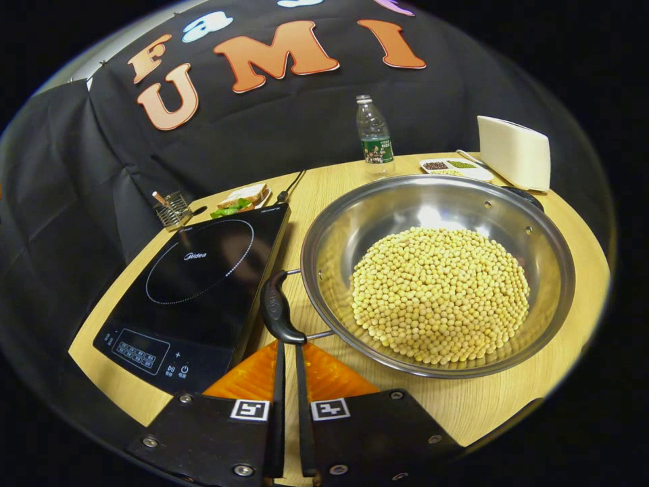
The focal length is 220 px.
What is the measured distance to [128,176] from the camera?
627 millimetres

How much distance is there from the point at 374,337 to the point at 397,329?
23mm

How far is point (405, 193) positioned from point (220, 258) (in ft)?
0.88

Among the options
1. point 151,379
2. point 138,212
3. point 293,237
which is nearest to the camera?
point 151,379

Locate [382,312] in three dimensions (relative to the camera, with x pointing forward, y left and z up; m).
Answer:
(0.193, -0.058, -0.073)

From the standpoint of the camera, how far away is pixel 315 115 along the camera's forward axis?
0.57m

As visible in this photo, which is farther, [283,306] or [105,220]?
[105,220]

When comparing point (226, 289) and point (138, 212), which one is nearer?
point (226, 289)

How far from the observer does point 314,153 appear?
66.0 cm

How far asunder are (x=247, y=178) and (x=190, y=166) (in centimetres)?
25.8

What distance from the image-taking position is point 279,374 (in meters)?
0.09

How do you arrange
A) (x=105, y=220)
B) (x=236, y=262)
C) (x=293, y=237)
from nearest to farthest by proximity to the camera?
(x=236, y=262), (x=293, y=237), (x=105, y=220)

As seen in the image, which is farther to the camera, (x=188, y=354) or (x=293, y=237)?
(x=293, y=237)

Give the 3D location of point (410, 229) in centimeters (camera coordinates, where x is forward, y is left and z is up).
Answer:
(27.8, -11.7, 2.1)

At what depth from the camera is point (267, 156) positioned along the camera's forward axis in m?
0.67

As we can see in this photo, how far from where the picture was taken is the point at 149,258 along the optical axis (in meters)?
0.42

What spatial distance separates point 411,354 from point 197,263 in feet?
0.93

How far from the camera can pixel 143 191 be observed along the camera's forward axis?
702 millimetres

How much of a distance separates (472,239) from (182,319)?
1.189ft

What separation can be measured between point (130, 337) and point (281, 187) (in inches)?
20.52

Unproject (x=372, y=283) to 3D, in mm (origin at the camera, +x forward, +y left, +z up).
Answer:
(225, -53, -48)

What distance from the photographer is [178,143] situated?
0.61 meters

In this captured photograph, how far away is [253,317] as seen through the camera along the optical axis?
0.18 metres
